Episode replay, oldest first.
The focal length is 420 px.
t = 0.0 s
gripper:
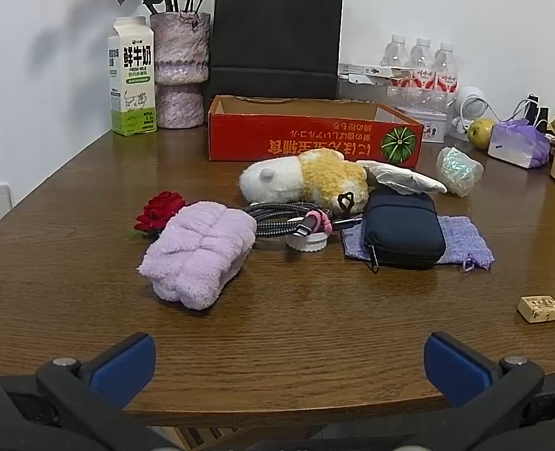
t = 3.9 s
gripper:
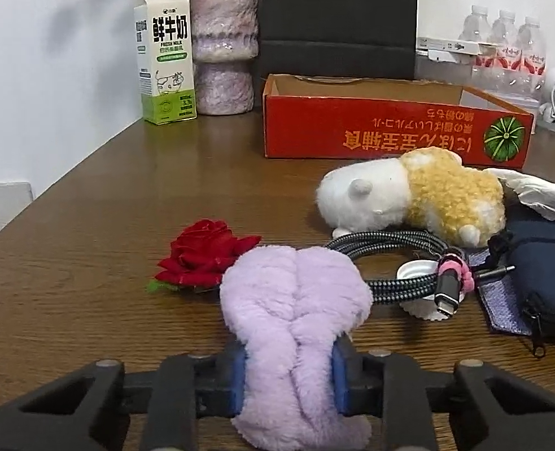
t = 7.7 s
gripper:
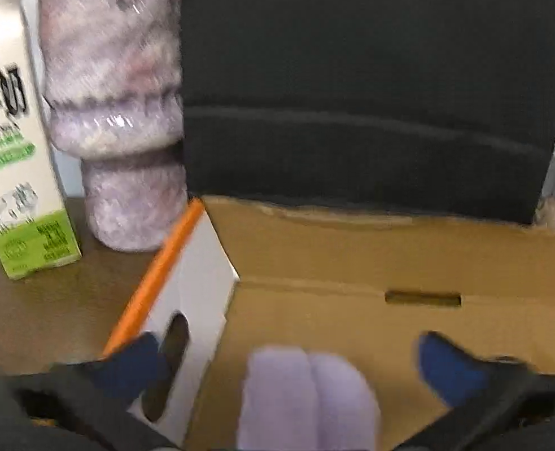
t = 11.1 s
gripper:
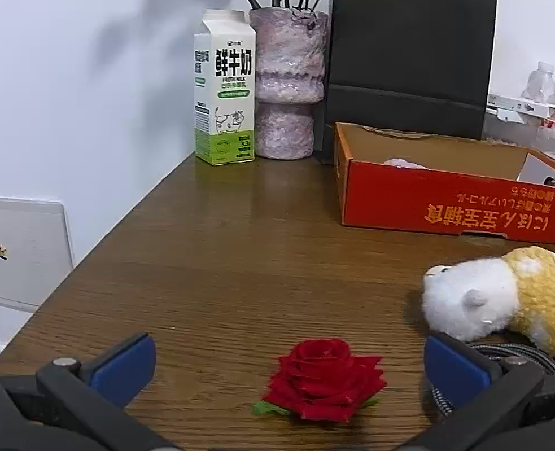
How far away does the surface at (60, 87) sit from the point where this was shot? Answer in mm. 758
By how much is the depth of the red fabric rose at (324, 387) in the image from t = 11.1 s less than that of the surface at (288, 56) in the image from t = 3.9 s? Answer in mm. 449
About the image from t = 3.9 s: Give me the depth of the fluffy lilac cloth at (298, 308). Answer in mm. 139
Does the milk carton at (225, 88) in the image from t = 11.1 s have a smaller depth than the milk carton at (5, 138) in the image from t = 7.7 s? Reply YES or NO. NO
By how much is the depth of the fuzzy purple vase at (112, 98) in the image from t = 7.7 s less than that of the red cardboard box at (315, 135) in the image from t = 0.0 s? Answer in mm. 340
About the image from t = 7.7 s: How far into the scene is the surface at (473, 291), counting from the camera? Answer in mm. 284
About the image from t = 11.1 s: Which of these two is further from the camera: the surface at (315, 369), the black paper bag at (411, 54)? black paper bag at (411, 54)
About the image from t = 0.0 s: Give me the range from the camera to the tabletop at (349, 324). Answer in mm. 273
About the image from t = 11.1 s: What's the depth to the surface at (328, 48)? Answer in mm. 607
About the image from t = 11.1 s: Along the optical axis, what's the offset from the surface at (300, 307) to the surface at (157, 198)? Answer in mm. 184
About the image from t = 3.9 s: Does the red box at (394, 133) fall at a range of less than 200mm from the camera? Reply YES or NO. NO
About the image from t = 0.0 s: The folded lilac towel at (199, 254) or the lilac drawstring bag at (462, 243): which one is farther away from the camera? lilac drawstring bag
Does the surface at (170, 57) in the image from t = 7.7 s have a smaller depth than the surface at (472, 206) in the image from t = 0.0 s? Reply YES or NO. YES
